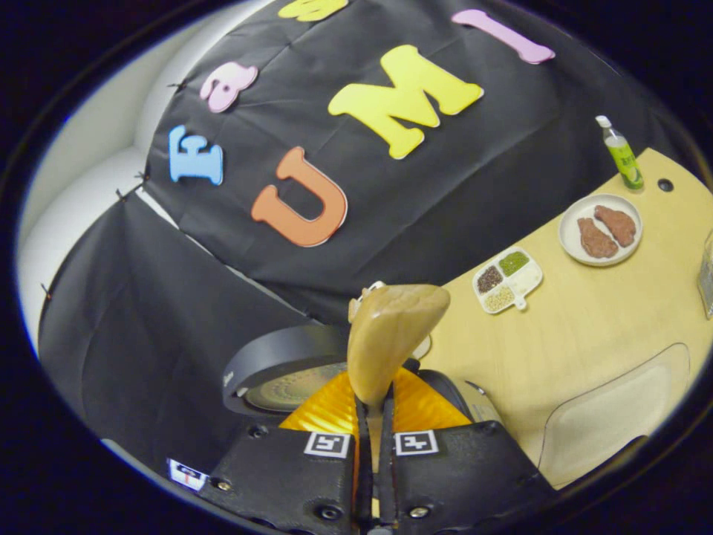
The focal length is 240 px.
The spot at pixel (425, 345) and the spot at pixel (308, 417): which is further from the camera? the spot at pixel (425, 345)
The spot at pixel (189, 179) and the spot at pixel (279, 102): which is further from the camera? the spot at pixel (189, 179)
The spot at pixel (206, 195) and the spot at pixel (527, 182): which is further from the camera? the spot at pixel (206, 195)
Estimate the real-world distance between the spot at pixel (527, 182) and the spot at pixel (308, 417). Report lengths in cm. approx. 70.9 centimeters
Need depth of the spot at pixel (362, 147) from the camera. Report lengths in cm. approx. 57.0 centimeters
Distance of the spot at pixel (362, 147) relative to the spot at pixel (206, 195), in cm? approx. 54.3 centimeters
Please compute the straight-line distance between the spot at pixel (189, 179) and the spot at pixel (279, 102). Report lengths in cm. approx. 43.1 centimeters
